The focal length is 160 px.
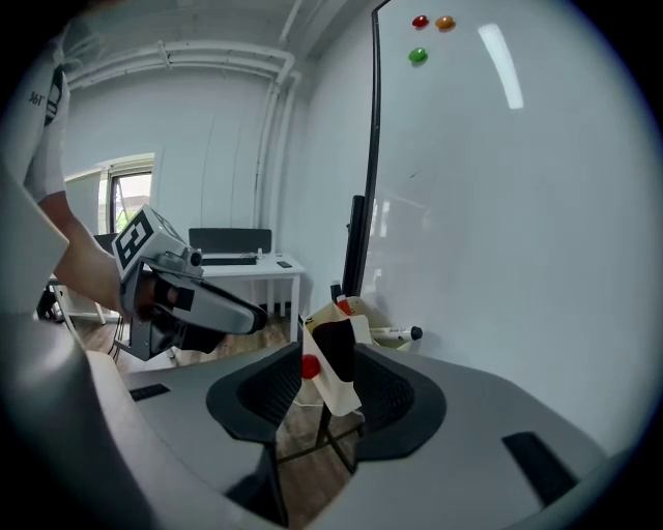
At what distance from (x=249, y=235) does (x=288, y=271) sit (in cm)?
65.2

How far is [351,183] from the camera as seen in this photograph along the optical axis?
2.726 feet

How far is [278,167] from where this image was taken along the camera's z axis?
4.667 ft

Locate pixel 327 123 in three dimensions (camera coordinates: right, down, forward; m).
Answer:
(-0.009, -1.177, 1.020)

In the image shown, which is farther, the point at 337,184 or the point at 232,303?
the point at 337,184

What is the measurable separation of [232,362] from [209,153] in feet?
6.299

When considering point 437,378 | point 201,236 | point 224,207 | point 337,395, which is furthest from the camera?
point 224,207

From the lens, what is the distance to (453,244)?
0.423 ft

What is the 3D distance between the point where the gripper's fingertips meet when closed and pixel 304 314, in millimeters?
1531

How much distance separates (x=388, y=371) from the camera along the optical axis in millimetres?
67

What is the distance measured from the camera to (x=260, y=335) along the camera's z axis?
56.41 inches

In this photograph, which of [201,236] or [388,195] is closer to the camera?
[388,195]

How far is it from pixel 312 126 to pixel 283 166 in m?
0.511

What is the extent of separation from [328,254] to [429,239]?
0.936 meters

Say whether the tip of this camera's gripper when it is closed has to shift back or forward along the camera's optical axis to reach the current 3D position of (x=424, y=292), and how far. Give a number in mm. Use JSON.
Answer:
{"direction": "forward", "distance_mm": 53}

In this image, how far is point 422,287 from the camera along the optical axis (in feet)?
0.531

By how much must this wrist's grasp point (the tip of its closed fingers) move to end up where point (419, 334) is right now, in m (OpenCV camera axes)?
(0.107, 0.023, 0.045)

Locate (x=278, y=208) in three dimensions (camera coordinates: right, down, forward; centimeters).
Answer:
(-54.0, -61.6, 155.9)

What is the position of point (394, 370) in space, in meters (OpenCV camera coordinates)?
(0.032, 0.052, 0.066)

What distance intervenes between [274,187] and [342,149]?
0.882 metres

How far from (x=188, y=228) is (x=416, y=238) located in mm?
1849

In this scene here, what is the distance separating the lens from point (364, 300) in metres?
0.252

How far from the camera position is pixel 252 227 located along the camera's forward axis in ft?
4.868

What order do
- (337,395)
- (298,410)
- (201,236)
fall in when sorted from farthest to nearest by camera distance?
1. (201,236)
2. (298,410)
3. (337,395)

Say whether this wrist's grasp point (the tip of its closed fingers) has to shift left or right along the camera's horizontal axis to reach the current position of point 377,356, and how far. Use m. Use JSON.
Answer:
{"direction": "right", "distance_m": 0.035}

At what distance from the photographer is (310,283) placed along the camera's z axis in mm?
1370
